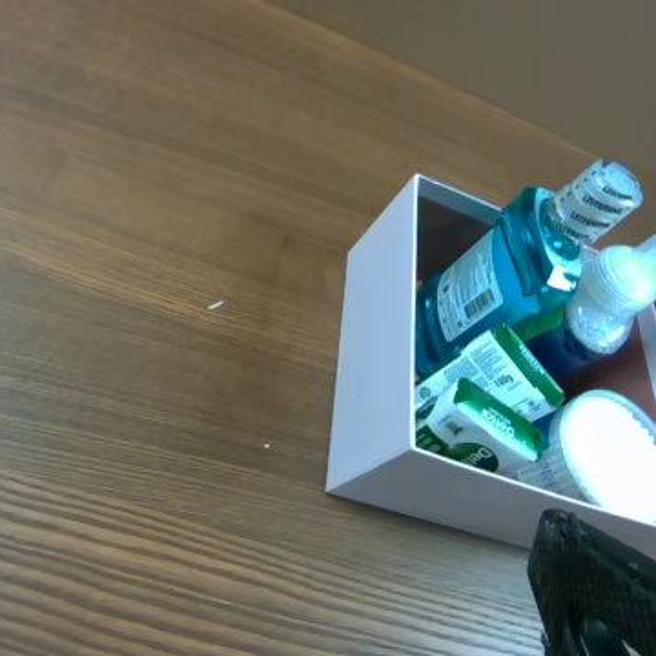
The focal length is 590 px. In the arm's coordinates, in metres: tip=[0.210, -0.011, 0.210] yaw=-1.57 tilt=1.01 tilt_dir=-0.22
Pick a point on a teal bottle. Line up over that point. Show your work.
Teal bottle: pixel (514, 276)
Going straight down, the gripper lands at: (88, 620)
Offset right in the image ≈ 0.200 m
Offset up in the image ≈ 0.176 m
Image right, in the arm's axes = (cos(yaw), sin(yaw)) = (cos(-1.57), sin(-1.57)) = (0.001, -1.000)
Image up, in the arm's axes = (-sin(yaw), cos(yaw)) = (1.000, 0.001)
Move = offset right × image right + offset up × image up = 0.200 × (0.001, -1.000) + 0.176 × (1.000, 0.001) = (0.176, -0.200) m
Goal = tip + move = (0.210, -0.011) + (0.176, -0.200) = (0.386, -0.211) m
Distance to move = √(0.176² + (-0.200)²) = 0.266 m
Lined up before the move (within 0.02 m)? 0.266 ≥ 0.02, so no
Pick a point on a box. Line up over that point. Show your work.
Box: pixel (385, 474)
Going straight down, the gripper lands at: (88, 620)
Offset right in the image ≈ 0.136 m
Offset up in the image ≈ 0.070 m
Image right, in the arm's axes = (cos(yaw), sin(yaw)) = (cos(-1.57), sin(-1.57)) = (0.001, -1.000)
Image up, in the arm's axes = (-sin(yaw), cos(yaw)) = (1.000, 0.001)
Move = offset right × image right + offset up × image up = 0.136 × (0.001, -1.000) + 0.070 × (1.000, 0.001) = (0.070, -0.136) m
Goal = tip + move = (0.210, -0.011) + (0.070, -0.136) = (0.280, -0.147) m
Distance to move = √(0.070² + (-0.136)²) = 0.153 m
Lined up before the move (within 0.02 m)? 0.153 ≥ 0.02, so no
